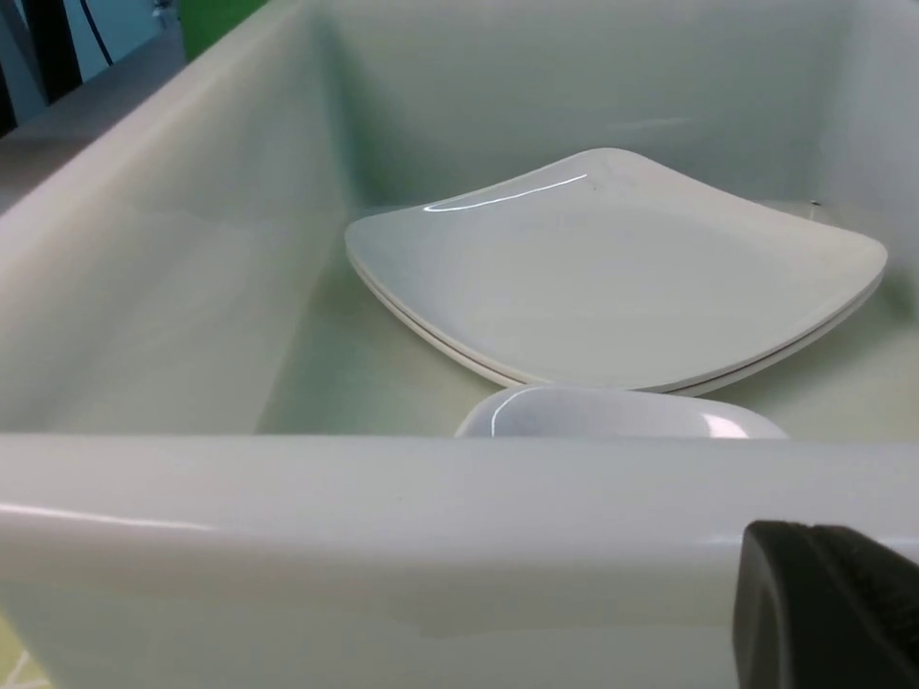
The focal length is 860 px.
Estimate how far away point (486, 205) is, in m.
0.545
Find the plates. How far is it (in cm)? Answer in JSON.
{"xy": [613, 268], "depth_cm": 49.3}
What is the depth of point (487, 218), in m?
0.536
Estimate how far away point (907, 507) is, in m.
0.137
